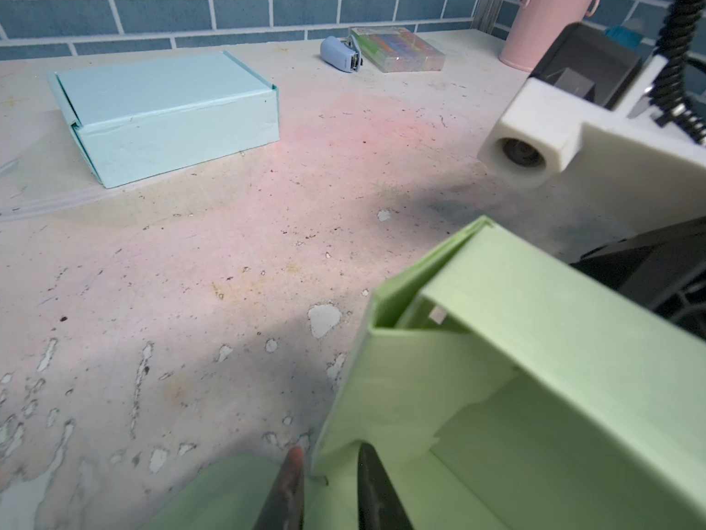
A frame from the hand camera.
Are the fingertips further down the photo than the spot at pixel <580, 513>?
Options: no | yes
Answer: no
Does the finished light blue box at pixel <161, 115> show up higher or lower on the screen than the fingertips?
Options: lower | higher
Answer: higher
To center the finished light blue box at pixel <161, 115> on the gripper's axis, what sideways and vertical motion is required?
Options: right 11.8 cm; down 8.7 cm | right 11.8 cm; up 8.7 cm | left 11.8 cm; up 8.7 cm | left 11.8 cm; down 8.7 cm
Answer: left 11.8 cm; up 8.7 cm
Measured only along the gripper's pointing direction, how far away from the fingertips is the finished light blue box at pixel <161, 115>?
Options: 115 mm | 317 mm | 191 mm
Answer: 191 mm
